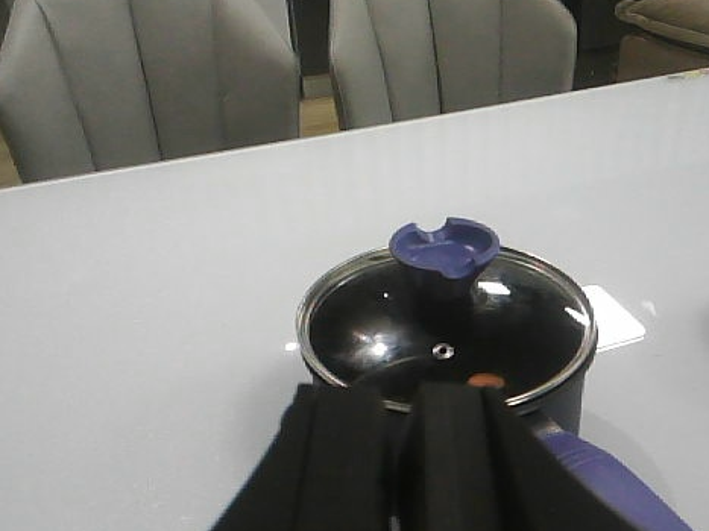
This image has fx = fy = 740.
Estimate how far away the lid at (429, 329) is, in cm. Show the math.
Physical size ≈ 16.8 cm
Endpoints: (298, 331), (595, 327)
Size in the image = √((595 - 298)² + (331 - 327)²) = 297 px
Depth = focal length × physical size / size in the image = 740 × 16.8 / 297 = 41.9 cm
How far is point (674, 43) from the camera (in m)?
1.748
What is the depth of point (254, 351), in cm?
55.3
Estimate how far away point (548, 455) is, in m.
0.091
